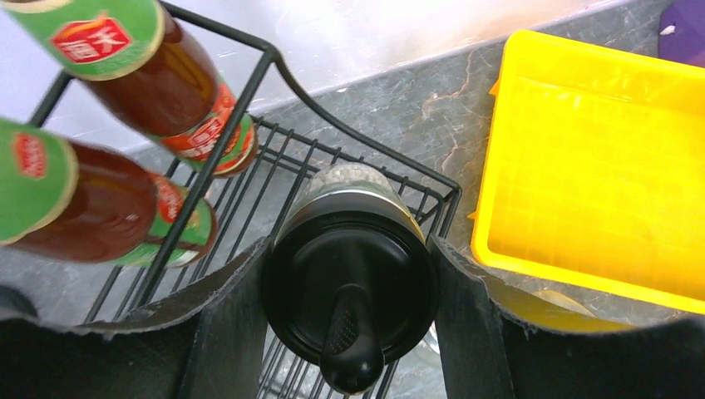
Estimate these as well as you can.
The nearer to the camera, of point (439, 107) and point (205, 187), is point (205, 187).
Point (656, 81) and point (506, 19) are 170 mm apart.
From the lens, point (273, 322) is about 122 mm away.
